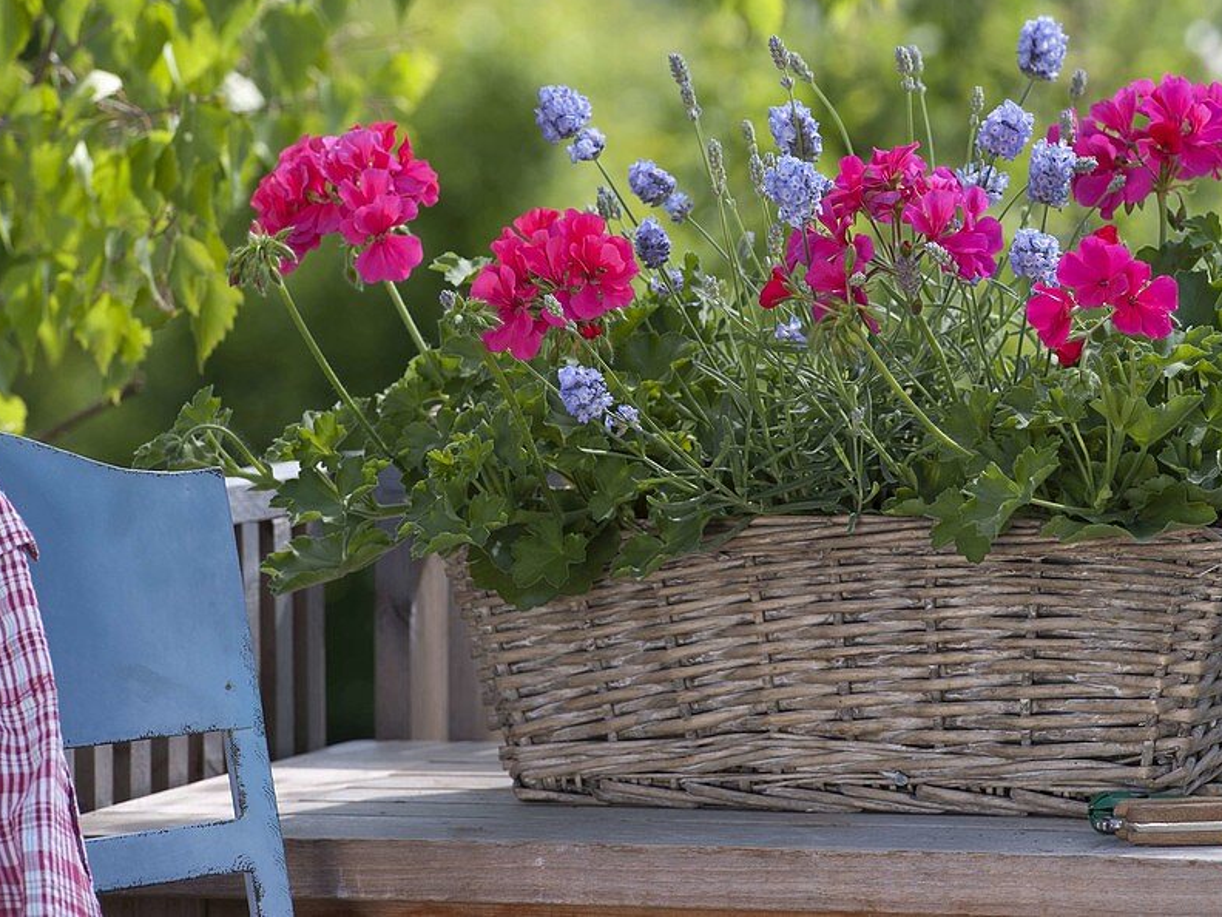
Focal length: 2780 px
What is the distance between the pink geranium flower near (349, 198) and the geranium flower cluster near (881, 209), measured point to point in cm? ~29 cm.
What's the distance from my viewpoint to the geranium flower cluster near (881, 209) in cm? ~142 cm.
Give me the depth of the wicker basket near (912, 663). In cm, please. ~153 cm.
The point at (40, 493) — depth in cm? ~147 cm.
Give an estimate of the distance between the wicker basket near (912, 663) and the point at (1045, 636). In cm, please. ~7 cm.
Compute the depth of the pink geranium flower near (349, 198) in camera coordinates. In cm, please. ~149 cm.
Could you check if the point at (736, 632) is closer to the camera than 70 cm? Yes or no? No.
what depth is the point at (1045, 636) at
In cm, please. ~152 cm.
